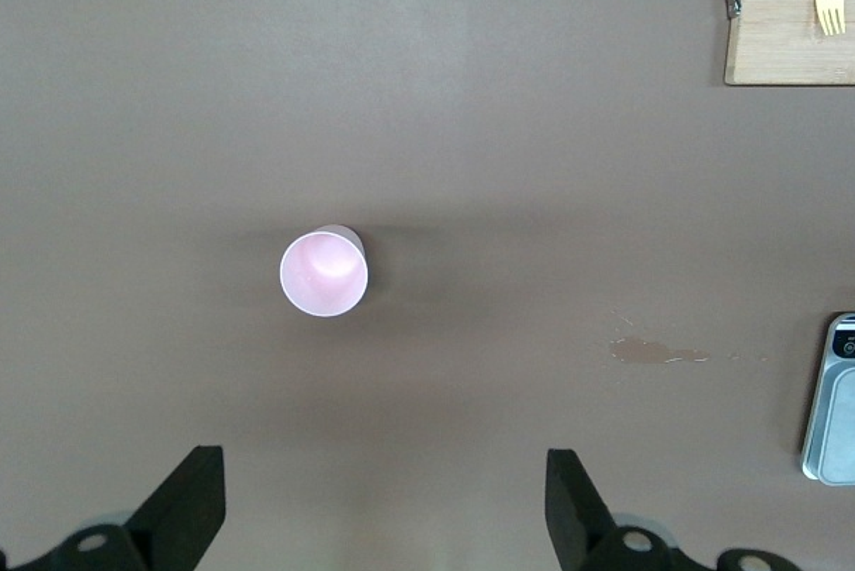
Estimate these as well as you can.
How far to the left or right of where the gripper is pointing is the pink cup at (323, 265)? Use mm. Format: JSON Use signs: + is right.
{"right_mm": -91}
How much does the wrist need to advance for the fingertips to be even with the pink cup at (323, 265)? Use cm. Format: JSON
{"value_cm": 38.9}
